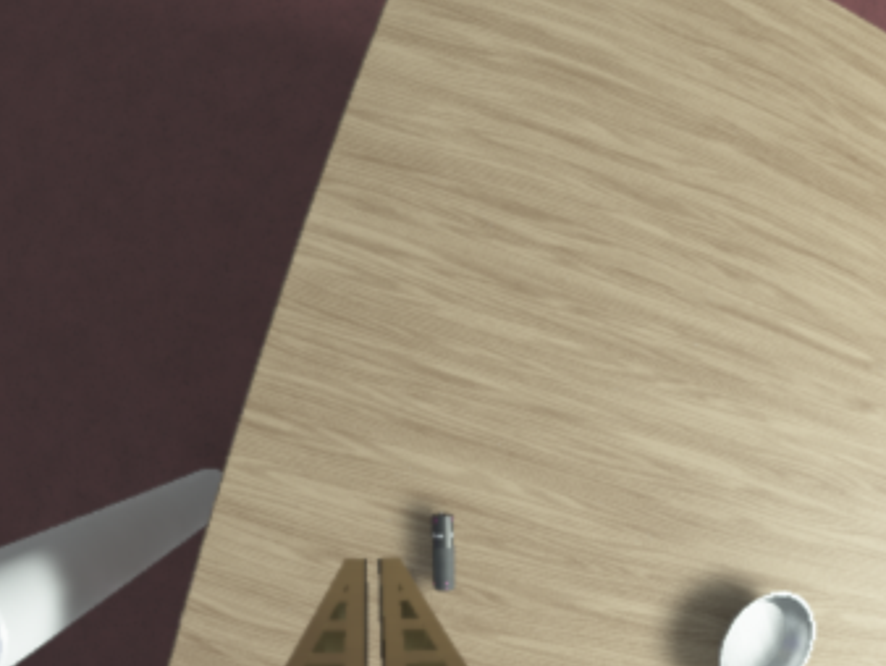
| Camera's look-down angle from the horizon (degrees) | 82° |
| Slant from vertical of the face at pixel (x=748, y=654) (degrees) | 90° |
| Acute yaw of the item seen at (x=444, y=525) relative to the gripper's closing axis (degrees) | 89° |
